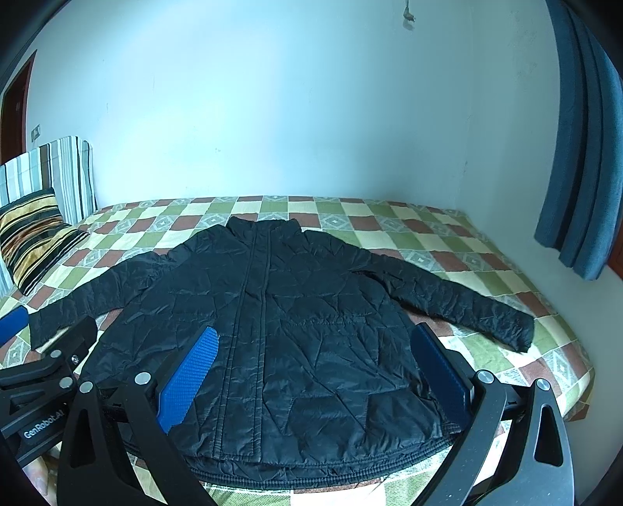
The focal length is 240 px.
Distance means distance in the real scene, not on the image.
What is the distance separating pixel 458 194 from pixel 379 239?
0.64 m

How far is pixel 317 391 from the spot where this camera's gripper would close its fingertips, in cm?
18.4

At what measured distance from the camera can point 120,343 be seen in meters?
0.26

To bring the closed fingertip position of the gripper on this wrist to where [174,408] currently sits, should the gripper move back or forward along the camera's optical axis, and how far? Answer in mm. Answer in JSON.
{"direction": "back", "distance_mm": 69}

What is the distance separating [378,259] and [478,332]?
0.925ft

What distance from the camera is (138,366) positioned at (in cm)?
23.9

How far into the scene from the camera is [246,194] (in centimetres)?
91.4

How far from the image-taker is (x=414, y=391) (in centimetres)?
26.4

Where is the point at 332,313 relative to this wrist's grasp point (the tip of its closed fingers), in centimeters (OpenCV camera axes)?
(2.6, 5.1, 25.4)

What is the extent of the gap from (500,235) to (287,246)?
31.78 inches

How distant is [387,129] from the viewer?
816 mm

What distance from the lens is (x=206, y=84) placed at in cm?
66.8

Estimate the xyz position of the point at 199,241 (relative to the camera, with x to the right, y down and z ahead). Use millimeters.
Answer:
(-289, -48, 544)

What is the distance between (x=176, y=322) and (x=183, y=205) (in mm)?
647

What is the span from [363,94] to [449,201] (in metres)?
0.62

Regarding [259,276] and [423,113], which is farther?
[423,113]

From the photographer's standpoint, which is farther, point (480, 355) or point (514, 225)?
point (514, 225)

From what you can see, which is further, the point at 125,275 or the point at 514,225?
the point at 514,225

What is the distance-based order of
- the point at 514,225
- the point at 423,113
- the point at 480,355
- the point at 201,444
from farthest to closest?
1. the point at 423,113
2. the point at 514,225
3. the point at 480,355
4. the point at 201,444

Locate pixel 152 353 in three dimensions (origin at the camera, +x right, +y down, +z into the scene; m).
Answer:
(-0.233, 0.132, 0.262)

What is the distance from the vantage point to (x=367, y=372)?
0.29 meters

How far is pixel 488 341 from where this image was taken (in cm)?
34.6

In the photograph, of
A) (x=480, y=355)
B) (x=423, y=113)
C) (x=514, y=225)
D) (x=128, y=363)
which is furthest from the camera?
(x=423, y=113)

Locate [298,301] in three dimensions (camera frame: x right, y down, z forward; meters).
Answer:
(-0.030, 0.072, 0.407)

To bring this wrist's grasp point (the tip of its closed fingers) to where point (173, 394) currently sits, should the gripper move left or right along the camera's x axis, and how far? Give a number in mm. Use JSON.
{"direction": "left", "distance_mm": 51}

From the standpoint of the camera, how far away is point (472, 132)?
0.81 metres

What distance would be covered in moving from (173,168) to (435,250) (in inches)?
40.86
